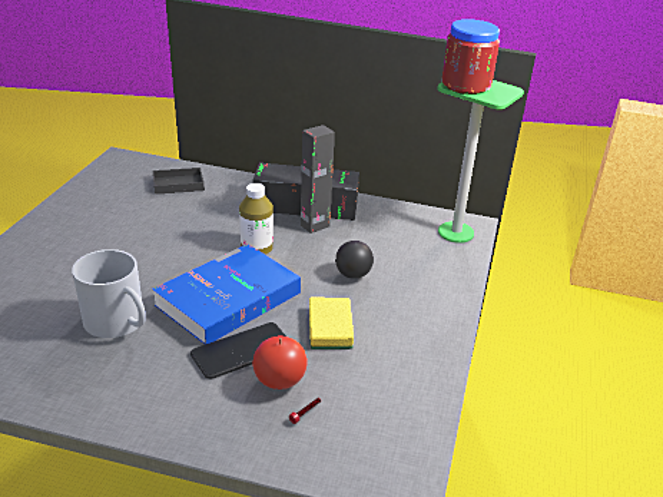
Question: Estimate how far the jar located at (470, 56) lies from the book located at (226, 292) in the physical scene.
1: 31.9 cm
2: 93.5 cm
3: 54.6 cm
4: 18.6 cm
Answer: 3

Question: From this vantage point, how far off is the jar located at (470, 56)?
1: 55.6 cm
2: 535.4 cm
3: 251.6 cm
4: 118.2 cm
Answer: 4

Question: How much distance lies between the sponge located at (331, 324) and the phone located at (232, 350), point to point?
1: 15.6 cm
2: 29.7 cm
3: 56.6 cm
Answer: 1

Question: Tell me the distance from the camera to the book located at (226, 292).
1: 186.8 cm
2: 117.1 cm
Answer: 2

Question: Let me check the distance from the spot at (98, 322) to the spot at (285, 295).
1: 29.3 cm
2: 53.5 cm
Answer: 1

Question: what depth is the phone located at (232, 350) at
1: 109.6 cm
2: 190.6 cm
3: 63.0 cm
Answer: 1

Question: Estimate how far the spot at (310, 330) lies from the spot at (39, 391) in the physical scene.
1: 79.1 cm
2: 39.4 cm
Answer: 2

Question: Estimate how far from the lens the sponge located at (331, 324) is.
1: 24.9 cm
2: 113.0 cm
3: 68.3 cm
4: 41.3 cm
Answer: 2

